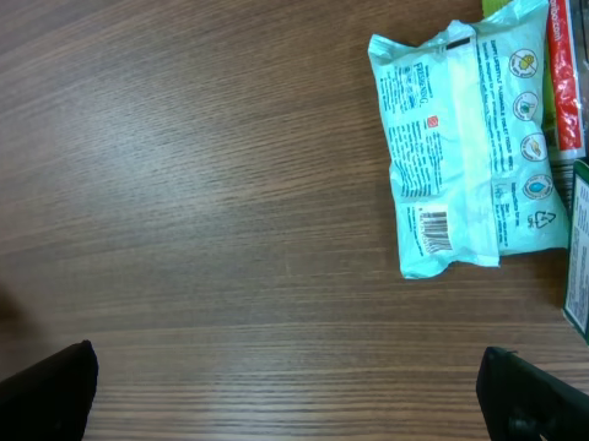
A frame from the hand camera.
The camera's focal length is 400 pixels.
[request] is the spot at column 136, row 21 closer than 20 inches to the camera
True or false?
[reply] True.
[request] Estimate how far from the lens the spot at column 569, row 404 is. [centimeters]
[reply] 6.7
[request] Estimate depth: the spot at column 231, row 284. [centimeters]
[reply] 27.7
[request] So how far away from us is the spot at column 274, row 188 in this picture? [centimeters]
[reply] 25.7
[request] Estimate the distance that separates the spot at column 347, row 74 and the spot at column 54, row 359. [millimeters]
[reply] 207
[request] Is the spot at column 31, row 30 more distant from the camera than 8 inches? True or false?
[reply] True.
